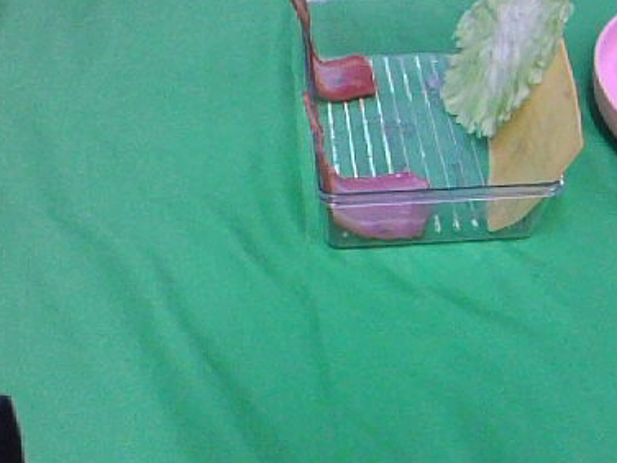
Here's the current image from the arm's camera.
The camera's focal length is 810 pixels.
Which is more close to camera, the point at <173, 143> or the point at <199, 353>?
The point at <199, 353>.

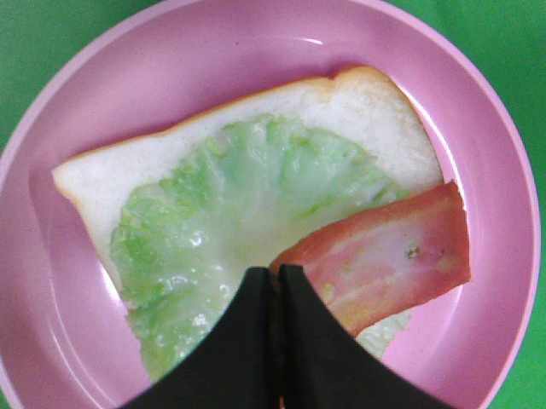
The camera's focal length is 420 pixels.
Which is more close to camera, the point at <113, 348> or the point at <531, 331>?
The point at <113, 348>.

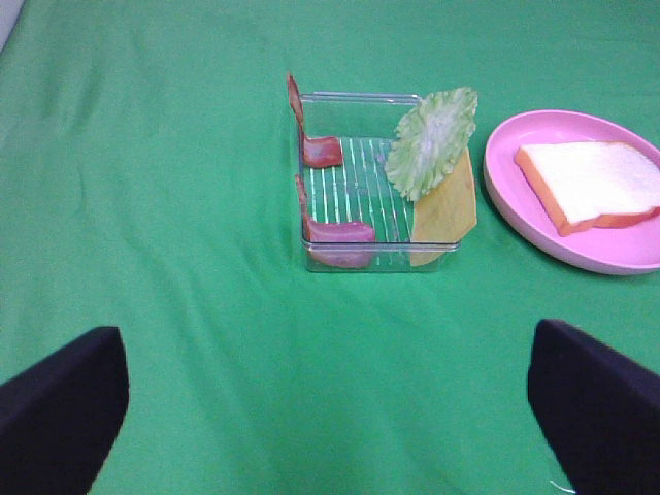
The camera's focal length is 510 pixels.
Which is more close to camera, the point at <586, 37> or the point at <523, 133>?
The point at <523, 133>.

